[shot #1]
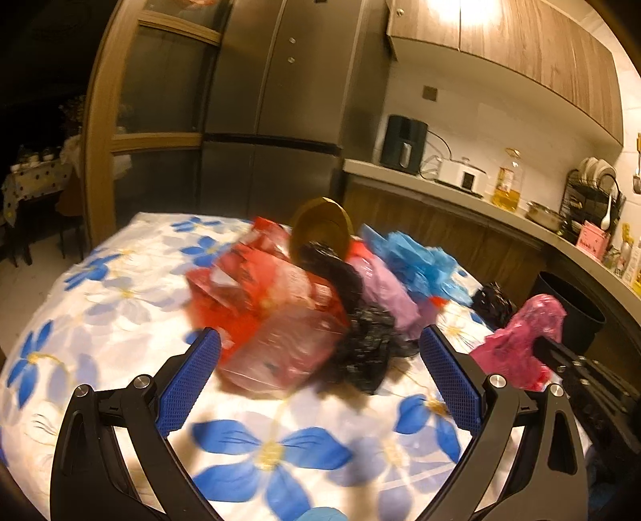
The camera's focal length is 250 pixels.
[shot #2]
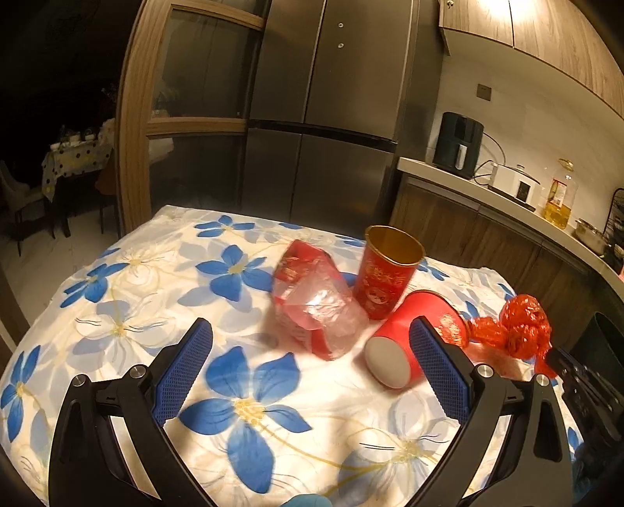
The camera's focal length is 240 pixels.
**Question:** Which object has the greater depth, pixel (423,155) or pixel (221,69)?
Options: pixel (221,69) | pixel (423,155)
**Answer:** pixel (423,155)

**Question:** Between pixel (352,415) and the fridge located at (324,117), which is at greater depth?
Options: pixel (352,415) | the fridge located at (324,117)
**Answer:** the fridge located at (324,117)

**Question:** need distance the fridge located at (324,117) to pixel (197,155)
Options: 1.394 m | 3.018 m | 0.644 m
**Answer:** 0.644 m

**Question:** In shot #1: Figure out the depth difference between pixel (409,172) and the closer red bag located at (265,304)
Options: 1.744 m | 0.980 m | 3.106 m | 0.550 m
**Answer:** 0.980 m

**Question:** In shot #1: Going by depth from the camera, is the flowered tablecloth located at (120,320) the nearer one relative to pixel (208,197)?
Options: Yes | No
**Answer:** Yes

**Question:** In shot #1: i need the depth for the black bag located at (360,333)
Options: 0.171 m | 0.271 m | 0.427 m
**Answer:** 0.171 m

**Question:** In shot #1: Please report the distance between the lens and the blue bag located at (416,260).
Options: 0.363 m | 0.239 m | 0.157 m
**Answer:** 0.239 m

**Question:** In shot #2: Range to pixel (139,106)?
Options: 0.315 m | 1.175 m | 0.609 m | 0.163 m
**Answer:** 0.609 m

